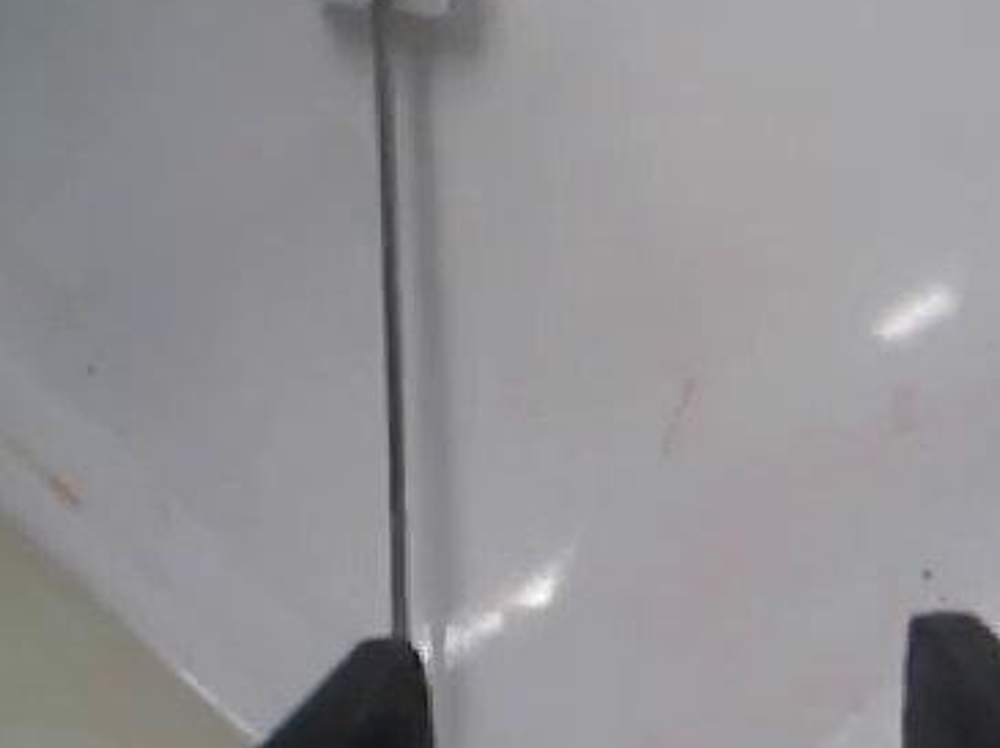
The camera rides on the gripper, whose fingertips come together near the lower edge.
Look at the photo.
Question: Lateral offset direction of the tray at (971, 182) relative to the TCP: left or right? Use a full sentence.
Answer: To grasp the tray at (971, 182), the jaws have to slide right.

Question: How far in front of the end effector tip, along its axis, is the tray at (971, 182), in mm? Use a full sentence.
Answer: The approach-axis offset between the TCP and the tray at (971, 182) is 85 millimeters.

